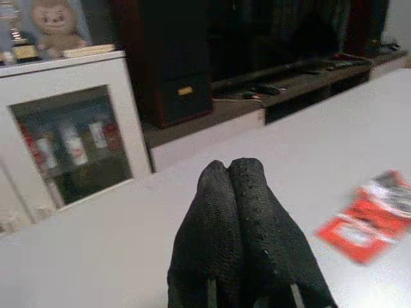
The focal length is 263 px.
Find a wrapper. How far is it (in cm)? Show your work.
Position in the image: (369, 219)
Edge pixels: (353, 199), (395, 241)
Span in pixels = √((395 - 353)² + (241 - 199)²) = 59 px
Actual span ≈ 6.1 cm
Depth = focal length × actual span / span in pixels = 263 × 6.1 / 59 = 27.2 cm
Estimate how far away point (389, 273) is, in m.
0.208
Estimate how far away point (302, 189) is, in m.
0.319
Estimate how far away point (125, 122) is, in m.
0.783
